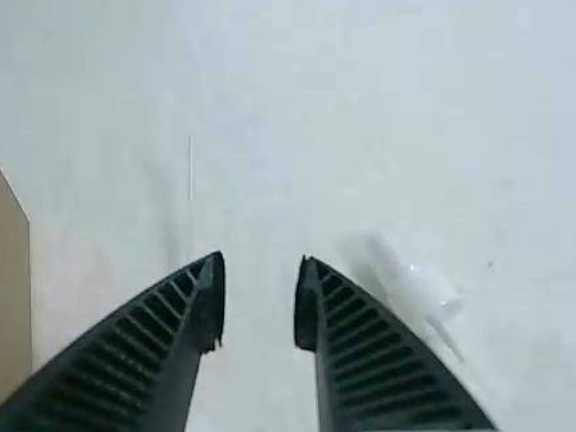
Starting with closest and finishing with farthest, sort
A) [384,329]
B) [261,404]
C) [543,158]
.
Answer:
1. [384,329]
2. [261,404]
3. [543,158]

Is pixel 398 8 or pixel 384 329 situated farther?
pixel 398 8

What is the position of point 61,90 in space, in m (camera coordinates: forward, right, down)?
(0.323, -0.124, -0.068)

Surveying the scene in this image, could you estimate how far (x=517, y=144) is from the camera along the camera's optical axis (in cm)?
31.3

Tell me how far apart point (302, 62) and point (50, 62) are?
5.69 inches

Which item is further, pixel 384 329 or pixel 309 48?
pixel 309 48

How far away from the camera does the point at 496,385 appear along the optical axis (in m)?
0.243

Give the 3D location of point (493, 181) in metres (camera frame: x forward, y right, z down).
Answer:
(0.299, 0.100, -0.017)

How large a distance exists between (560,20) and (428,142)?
5.44 inches

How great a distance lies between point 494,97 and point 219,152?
0.153 m

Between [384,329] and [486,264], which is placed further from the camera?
[486,264]

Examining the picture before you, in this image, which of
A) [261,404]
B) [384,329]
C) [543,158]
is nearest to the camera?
[384,329]

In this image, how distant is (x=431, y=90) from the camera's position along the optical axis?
13.13 inches

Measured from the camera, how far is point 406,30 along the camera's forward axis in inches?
14.28

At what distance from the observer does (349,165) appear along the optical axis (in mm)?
302

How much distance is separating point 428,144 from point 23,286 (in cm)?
20.2

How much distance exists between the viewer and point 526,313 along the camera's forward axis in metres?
0.260

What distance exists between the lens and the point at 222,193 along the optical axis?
28.7cm

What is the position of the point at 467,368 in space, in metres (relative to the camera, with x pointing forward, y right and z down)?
(0.246, 0.070, 0.059)

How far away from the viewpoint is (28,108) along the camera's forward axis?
1.032 feet

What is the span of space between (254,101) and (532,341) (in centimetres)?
17.7

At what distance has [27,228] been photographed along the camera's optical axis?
25.7cm

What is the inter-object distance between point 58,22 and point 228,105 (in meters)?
0.128
